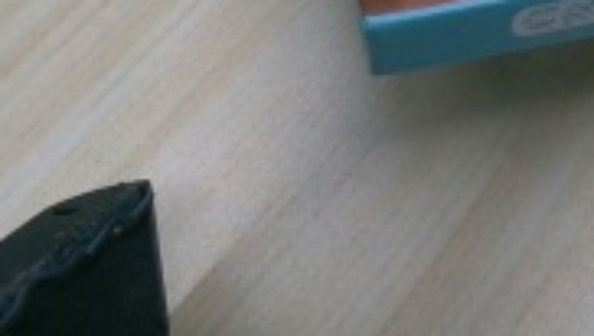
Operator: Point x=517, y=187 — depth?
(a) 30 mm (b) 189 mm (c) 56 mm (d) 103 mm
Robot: d
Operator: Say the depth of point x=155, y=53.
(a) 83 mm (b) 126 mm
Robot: b
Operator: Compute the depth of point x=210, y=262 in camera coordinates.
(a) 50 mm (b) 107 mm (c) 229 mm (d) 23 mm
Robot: b
